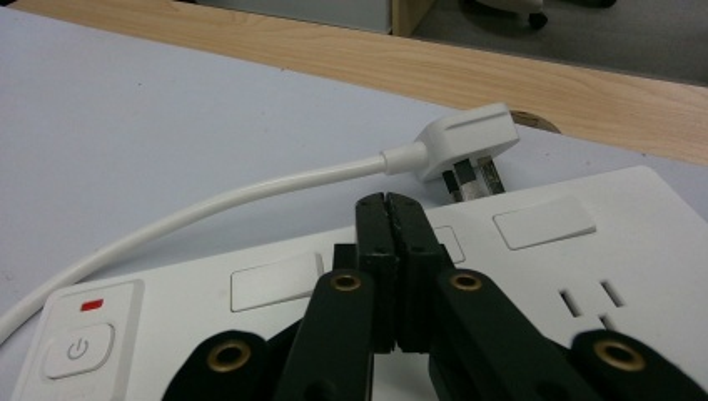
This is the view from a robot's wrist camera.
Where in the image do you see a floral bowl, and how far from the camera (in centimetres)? I can't spot any floral bowl.
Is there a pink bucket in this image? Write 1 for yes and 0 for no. 0
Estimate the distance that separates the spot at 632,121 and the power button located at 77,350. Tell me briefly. About 27.7 centimetres apart.
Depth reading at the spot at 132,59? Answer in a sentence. That's 26.2 centimetres.
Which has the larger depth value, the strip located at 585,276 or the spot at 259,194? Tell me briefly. The spot at 259,194, by depth.
